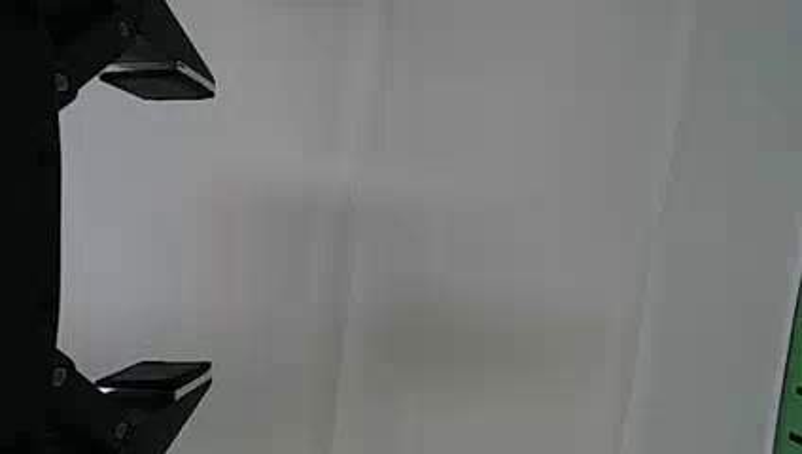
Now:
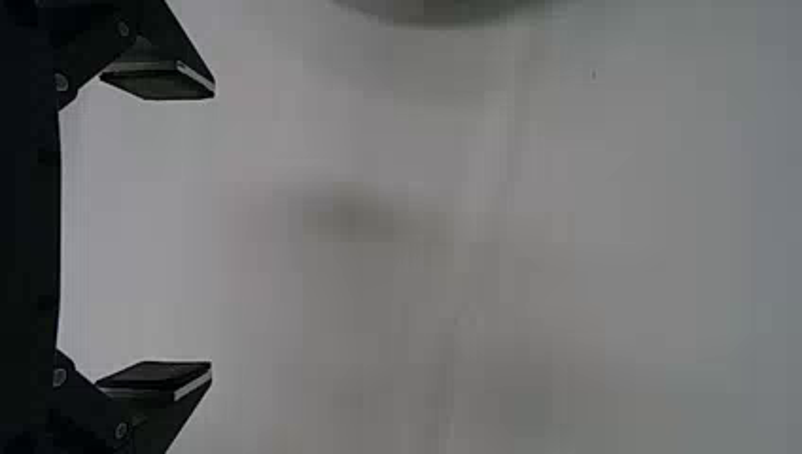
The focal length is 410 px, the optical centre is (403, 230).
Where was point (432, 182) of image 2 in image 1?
[320, 82]
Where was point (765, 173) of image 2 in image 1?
[574, 72]
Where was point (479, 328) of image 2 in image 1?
[370, 202]
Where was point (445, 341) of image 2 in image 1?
[343, 214]
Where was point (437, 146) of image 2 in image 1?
[322, 51]
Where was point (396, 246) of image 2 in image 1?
[295, 138]
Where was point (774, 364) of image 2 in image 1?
[583, 214]
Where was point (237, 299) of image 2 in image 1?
[155, 192]
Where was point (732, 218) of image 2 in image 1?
[553, 107]
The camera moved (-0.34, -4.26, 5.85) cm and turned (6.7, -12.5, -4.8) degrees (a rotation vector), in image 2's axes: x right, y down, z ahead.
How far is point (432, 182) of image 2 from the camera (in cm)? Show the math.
Match in image 1: (320, 82)
Lens distortion: small
With the camera's turn undone = (320, 82) rotated by (-6.7, 12.5, 4.8) degrees = (422, 134)
Parallax in y = 134 - 182 = -48 px
Pixels from centre = 134 - 230 = -96 px
Depth = (focal length * move down - pixels from centre * move ahead) / parallax = (410 * (-4.26) - (-96) * 5.85) / (-48) = (-1746.6 - (-561.6)) / (-48) = -1185 / (-48) = 24.7 cm
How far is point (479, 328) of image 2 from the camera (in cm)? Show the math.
Match in image 1: (370, 202)
Lens distortion: small
With the camera's turn undone = (370, 202) rotated by (-6.7, 12.5, 4.8) degrees = (460, 251)
Parallax in y = 251 - 328 = -77 px
Pixels from centre = 251 - 230 = 21 px
Depth = (focal length * move down - pixels from centre * move ahead) / parallax = (410 * (-4.26) - 21 * 5.85) / (-77) = (-1746.6 - 122.85) / (-77) = -1869.45 / (-77) = 24.3 cm
